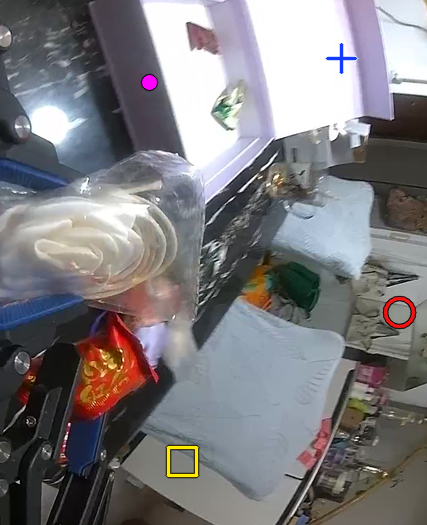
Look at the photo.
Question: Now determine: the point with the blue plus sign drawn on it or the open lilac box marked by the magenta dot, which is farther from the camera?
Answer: the point with the blue plus sign drawn on it

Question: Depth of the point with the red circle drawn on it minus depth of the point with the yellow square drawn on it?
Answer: 0.8 metres

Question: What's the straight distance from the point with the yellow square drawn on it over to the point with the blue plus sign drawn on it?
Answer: 1.8 metres

